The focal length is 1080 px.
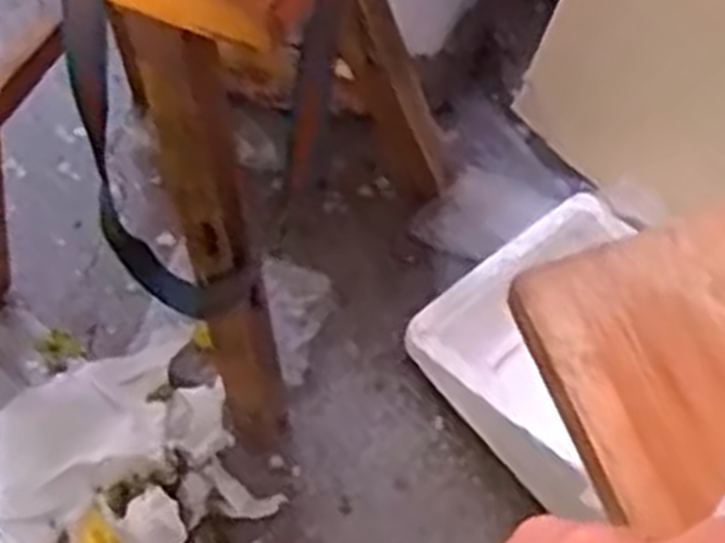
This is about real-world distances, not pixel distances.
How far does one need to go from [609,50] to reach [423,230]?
21.6 cm

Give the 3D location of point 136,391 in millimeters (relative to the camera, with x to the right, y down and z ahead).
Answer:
(-189, 99, 893)

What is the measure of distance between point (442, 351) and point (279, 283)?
149 mm

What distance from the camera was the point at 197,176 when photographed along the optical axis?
0.697 m

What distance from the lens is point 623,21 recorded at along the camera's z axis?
0.898 m

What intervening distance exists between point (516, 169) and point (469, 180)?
71 mm

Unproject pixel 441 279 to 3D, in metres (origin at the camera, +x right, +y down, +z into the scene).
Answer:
(0.067, 0.006, 0.935)

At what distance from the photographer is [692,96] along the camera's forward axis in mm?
885

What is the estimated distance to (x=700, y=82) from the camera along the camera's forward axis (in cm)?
87.7

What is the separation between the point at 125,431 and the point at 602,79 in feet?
1.624

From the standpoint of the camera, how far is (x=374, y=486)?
33.54 inches

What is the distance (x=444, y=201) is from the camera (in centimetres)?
93.6

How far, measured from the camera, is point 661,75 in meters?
0.894

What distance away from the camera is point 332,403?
88.4 cm

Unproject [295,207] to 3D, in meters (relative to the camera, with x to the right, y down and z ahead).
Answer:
(-0.062, -0.060, 0.986)

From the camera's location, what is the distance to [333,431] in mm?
866
